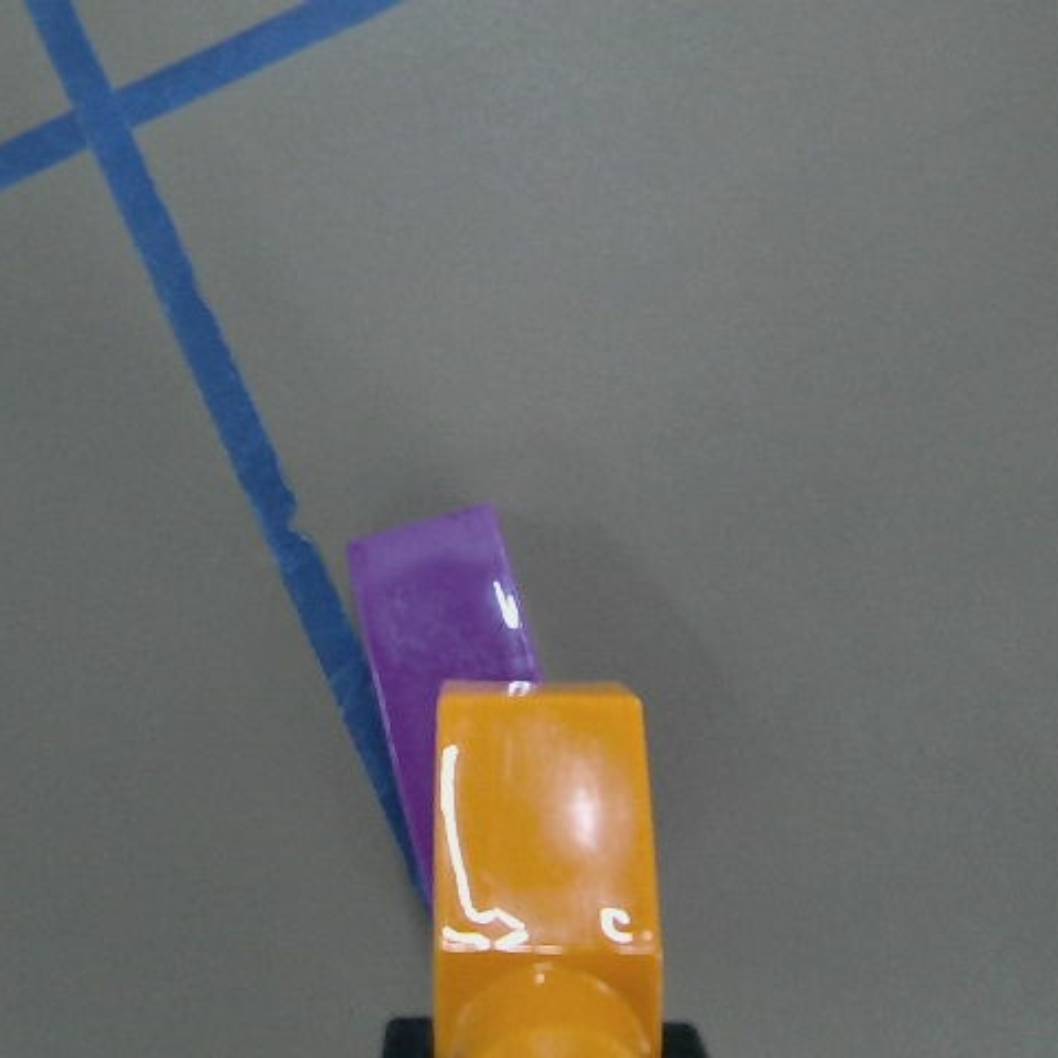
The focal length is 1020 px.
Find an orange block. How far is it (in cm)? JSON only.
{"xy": [547, 926], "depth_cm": 14.3}
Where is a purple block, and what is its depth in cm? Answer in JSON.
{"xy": [435, 583], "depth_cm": 20.7}
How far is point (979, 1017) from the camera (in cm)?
21.2
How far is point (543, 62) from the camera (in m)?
0.228
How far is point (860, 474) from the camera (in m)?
0.220
